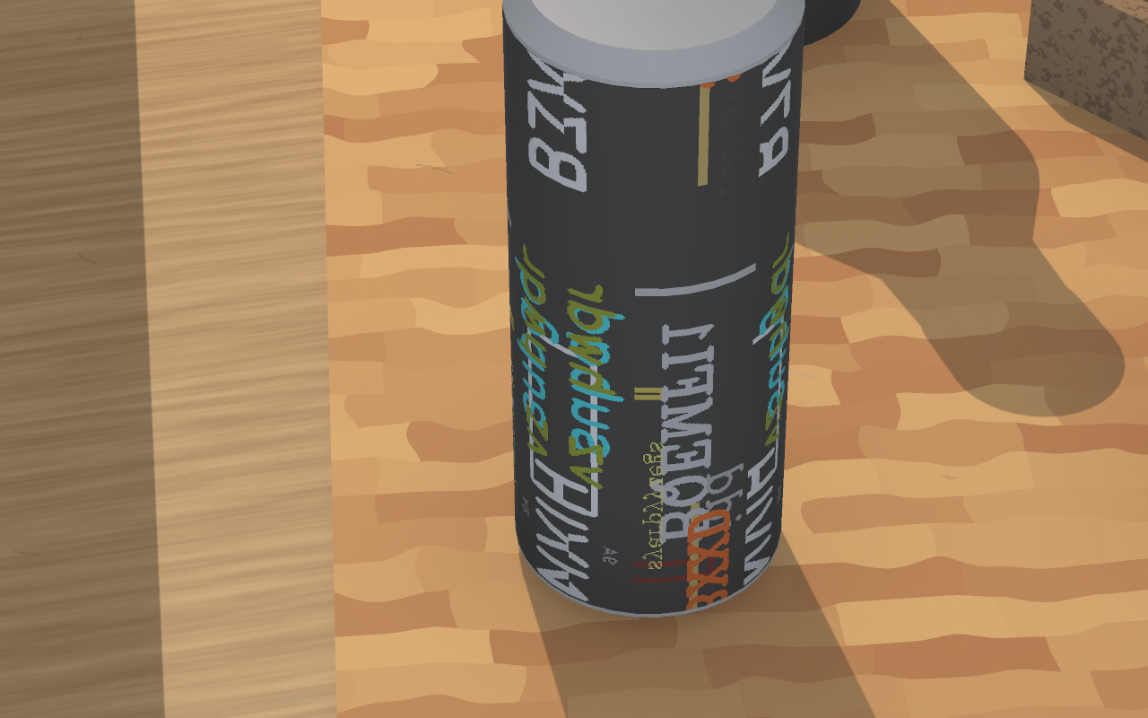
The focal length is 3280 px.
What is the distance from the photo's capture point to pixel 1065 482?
2.200ft

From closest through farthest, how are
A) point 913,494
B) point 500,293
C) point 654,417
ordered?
point 654,417 → point 913,494 → point 500,293

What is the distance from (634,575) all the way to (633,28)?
119mm

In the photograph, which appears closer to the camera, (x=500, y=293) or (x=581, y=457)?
(x=581, y=457)

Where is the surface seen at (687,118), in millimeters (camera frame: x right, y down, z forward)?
(19, -41, 560)

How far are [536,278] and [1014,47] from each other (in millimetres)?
234

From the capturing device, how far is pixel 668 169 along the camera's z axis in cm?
56.6

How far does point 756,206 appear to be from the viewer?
0.58 metres

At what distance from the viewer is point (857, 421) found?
686 millimetres

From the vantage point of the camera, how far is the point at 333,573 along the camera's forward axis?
2.139 feet

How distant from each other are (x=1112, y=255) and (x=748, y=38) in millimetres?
193

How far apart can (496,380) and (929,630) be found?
0.11 metres

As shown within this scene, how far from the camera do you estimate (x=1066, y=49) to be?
0.77 metres

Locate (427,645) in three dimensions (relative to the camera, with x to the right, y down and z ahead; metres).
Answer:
(-0.028, 0.056, 0.636)

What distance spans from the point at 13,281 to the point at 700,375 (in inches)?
7.67

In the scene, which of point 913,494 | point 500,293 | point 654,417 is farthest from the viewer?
point 500,293

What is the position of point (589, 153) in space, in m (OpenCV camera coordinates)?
(0.003, -0.036, 0.567)

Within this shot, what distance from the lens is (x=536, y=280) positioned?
1.953 ft

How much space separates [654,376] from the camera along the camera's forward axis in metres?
0.60

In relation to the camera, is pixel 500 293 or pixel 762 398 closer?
pixel 762 398

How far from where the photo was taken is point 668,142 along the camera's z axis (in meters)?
0.56

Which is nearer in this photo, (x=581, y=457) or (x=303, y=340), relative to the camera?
(x=581, y=457)

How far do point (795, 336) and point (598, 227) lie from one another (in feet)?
0.46
